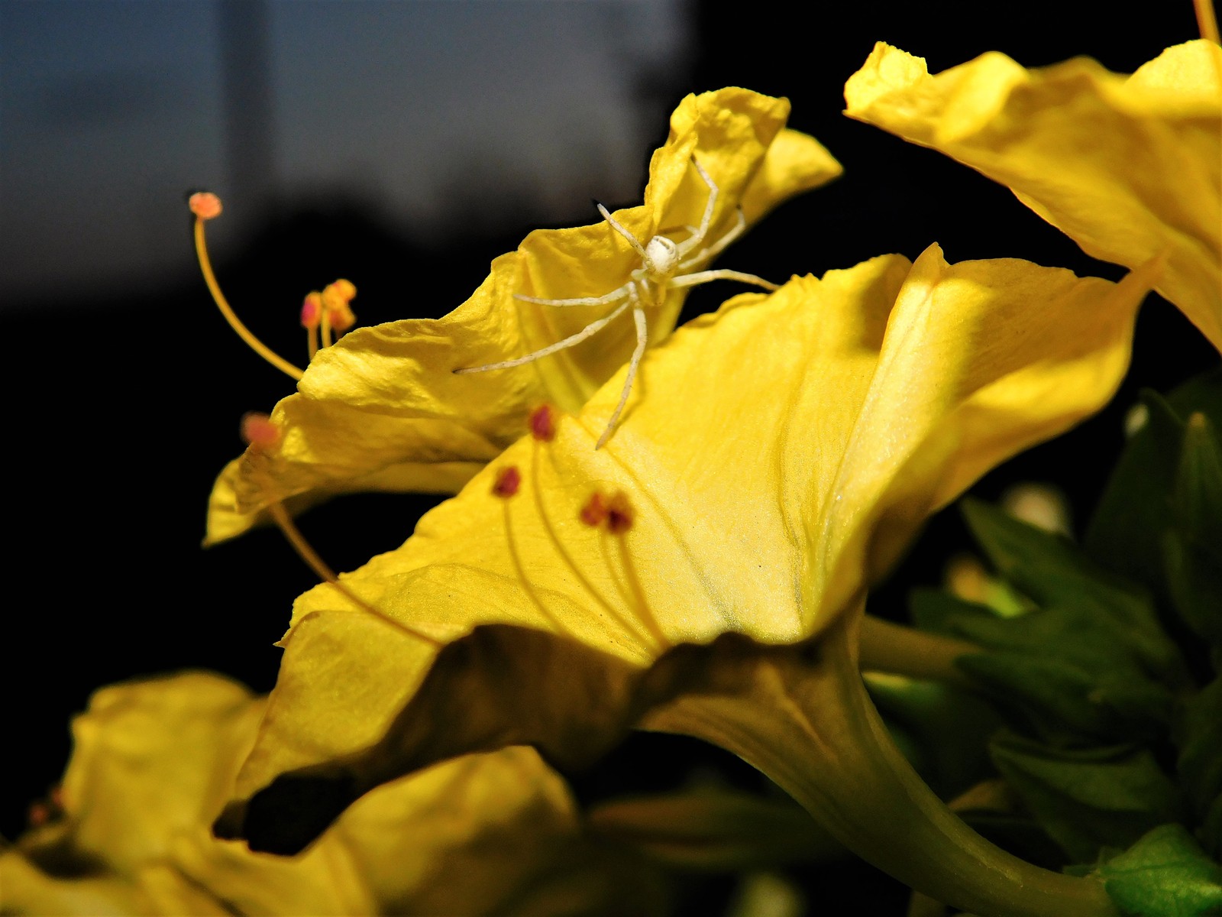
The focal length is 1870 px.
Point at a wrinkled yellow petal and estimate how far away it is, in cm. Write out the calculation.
Pixel: (715, 510)
Opposite edges: (238, 782), (1155, 268)
Size in the image = sqrt((1155 - 238)**2 + (782 - 268)**2) = 1051 px
Real size ~ 3.0 cm
Distance = focal length * real size / size in the image = 1870 * 3.0 / 1051 = 5.3 cm
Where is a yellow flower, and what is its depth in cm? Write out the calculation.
Pixel: (476, 416)
Opposite edges: (211, 538), (793, 132)
Size in the image = sqrt((793 - 211)**2 + (538 - 132)**2) = 710 px
Real size ~ 2.2 cm
Distance = focal length * real size / size in the image = 1870 * 2.2 / 710 = 5.8 cm
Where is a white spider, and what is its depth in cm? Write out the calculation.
Pixel: (645, 287)
Opposite edges: (455, 371), (741, 209)
Size in the image = sqrt((741 - 455)**2 + (371 - 209)**2) = 329 px
Real size ~ 1.0 cm
Distance = focal length * real size / size in the image = 1870 * 1.0 / 329 = 5.7 cm
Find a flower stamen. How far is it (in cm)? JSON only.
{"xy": [253, 342], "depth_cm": 6.3}
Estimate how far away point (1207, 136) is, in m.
0.048
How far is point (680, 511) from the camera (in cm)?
5.6
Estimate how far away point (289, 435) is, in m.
0.057
